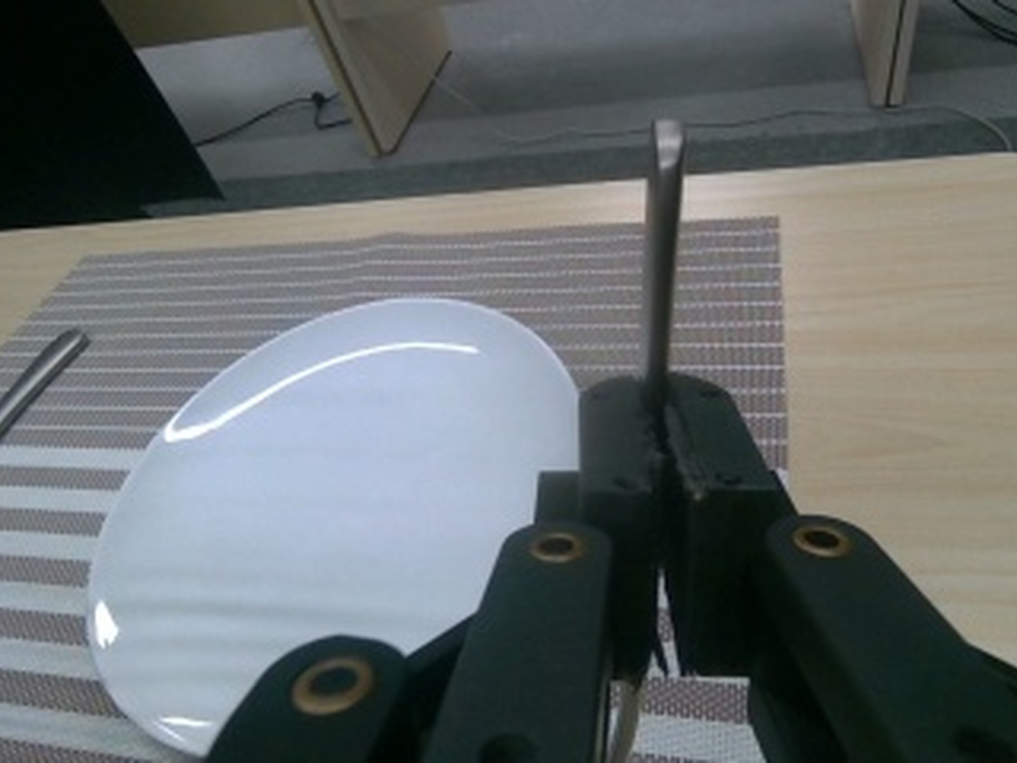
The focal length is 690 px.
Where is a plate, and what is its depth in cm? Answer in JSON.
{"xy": [338, 478], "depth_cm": 28.8}
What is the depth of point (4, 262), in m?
0.472
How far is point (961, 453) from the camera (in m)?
0.249
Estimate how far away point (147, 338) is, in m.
0.384
